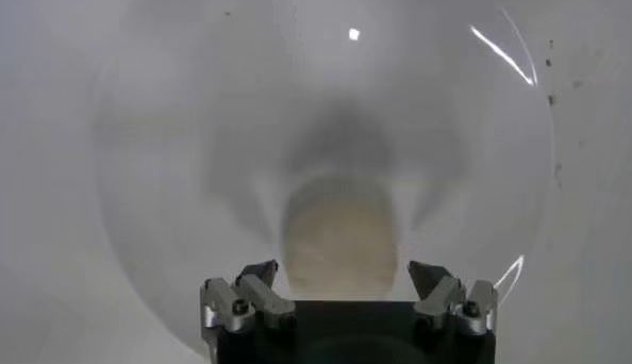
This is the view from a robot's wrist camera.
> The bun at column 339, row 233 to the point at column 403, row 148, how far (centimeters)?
8.0 centimeters.
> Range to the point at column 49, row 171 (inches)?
9.3 inches.
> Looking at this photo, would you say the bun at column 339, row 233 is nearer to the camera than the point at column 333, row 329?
No.
